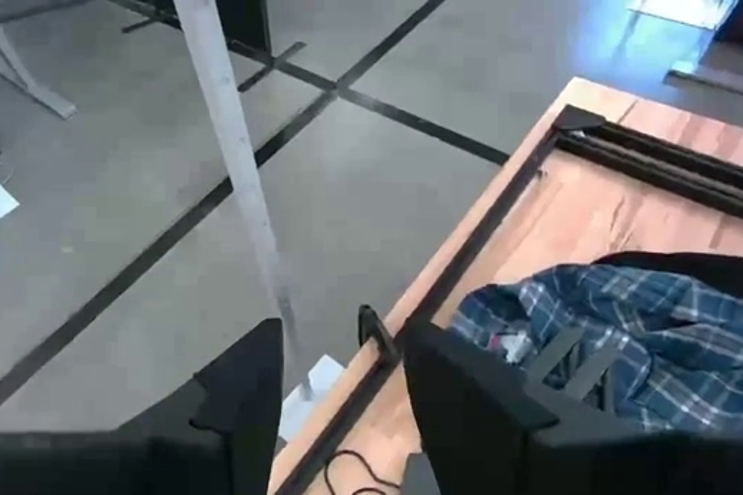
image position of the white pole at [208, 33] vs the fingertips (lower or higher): Higher
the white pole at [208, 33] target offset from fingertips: Left by 9.6 cm; up by 10.5 cm; forward by 34.6 cm
